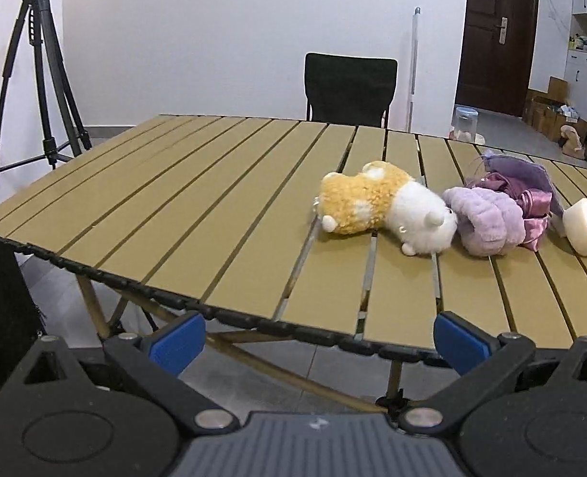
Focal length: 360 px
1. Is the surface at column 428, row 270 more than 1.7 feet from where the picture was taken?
No
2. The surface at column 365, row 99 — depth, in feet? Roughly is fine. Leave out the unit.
4
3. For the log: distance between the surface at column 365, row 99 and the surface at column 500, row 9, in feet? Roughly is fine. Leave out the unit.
11
